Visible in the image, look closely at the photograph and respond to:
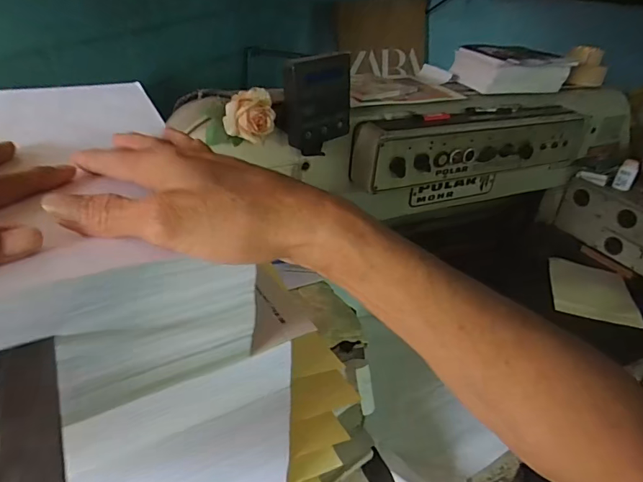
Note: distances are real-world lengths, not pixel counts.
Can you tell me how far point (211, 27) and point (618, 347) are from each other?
201.9 centimetres

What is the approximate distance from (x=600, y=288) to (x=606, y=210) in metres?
0.226

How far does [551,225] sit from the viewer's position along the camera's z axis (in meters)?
1.405

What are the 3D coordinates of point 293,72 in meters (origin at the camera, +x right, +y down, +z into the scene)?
(-0.045, -0.272, 0.707)

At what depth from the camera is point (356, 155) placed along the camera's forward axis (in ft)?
2.913

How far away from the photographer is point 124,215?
0.683ft

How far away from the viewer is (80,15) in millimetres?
1376

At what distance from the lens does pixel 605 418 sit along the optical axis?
0.760ft

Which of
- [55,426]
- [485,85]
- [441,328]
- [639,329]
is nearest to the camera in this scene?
[55,426]

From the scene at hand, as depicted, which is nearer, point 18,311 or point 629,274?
point 18,311

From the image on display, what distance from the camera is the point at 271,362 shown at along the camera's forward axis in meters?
0.318

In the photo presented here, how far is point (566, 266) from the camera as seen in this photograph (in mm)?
1312

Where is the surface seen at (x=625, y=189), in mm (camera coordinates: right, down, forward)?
(856, -145, 1237)

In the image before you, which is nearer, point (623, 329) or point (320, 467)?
point (320, 467)

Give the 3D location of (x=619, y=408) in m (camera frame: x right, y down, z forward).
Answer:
(0.158, 0.089, 0.232)

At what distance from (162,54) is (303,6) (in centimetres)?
96.4

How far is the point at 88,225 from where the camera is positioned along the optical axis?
215 millimetres

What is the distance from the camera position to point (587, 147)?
1304mm

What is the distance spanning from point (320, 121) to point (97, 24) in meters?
1.127

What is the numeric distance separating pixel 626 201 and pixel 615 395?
1.196 metres

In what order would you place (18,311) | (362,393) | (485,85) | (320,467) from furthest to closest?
1. (485,85)
2. (362,393)
3. (320,467)
4. (18,311)

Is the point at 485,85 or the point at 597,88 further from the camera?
the point at 597,88

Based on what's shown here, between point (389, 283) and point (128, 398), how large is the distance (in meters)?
0.175
